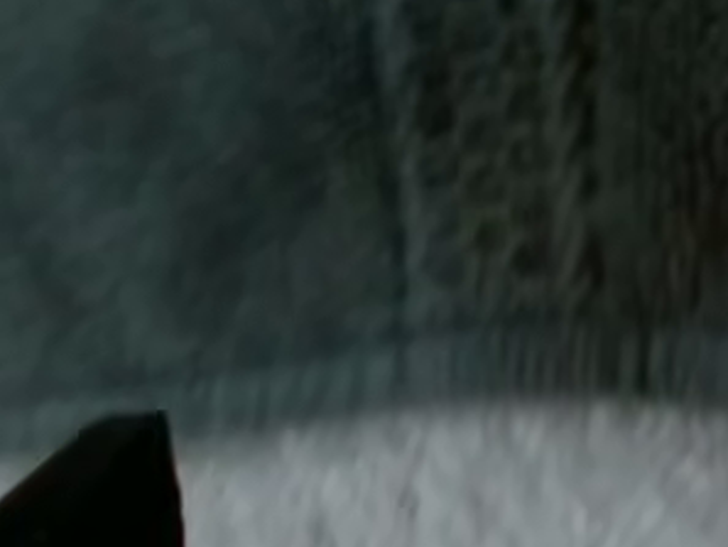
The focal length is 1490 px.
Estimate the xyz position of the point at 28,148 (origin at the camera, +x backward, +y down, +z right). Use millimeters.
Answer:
(-192, -16, -42)

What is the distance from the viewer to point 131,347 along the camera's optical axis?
189mm

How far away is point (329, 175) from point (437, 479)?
0.037 m

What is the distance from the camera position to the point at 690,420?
0.156 meters

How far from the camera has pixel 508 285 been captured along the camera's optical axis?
15.8cm

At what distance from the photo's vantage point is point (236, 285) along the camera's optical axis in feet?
0.582

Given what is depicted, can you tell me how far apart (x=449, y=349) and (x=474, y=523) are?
0.069 ft

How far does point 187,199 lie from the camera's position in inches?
6.98

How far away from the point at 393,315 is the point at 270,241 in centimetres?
1.7

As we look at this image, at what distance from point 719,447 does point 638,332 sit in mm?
15

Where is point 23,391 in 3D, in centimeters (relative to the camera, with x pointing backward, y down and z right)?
(-20.1, 1.5, -4.4)

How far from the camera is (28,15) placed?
0.190m

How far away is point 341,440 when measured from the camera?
0.592 feet

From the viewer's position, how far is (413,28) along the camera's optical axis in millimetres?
159

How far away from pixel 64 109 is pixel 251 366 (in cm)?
4.0

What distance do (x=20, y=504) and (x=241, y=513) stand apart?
9.1cm

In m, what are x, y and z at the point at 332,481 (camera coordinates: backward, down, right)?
(-0.182, 0.025, -0.004)

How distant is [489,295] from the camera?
0.522 feet
